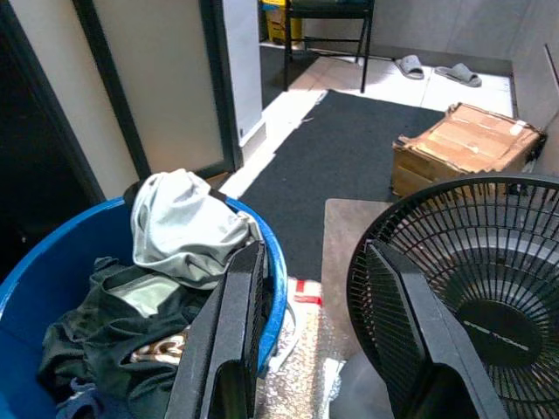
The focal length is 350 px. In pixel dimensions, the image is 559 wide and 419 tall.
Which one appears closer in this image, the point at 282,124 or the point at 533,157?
the point at 533,157

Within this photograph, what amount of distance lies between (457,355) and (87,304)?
1.455 ft

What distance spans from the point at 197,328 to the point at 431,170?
101.7cm

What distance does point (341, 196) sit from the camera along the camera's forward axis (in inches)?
44.41

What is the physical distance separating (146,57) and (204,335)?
964 millimetres

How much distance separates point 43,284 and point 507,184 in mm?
505

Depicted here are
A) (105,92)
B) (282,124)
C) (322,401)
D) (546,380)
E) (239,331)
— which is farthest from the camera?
(282,124)

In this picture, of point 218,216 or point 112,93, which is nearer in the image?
point 218,216

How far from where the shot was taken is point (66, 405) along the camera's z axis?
0.305 m

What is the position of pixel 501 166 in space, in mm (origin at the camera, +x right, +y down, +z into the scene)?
(578, -107, 909)

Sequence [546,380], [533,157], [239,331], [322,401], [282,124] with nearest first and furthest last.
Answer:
[239,331]
[546,380]
[322,401]
[533,157]
[282,124]

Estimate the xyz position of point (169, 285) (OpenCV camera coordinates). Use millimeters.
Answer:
(-129, 91, 410)

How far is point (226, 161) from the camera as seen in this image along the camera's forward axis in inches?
47.96

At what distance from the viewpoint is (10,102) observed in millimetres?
372

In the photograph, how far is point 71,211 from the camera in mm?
475

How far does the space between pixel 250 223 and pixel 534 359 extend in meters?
0.328

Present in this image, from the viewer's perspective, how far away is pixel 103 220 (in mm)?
462

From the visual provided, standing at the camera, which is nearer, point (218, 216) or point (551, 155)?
point (218, 216)

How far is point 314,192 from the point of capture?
1.149m

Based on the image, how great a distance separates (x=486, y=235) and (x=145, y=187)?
39.3 cm

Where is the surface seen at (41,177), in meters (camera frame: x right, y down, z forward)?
(-0.292, -0.036, 0.427)

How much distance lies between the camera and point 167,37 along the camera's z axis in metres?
0.897

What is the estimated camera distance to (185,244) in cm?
38.6
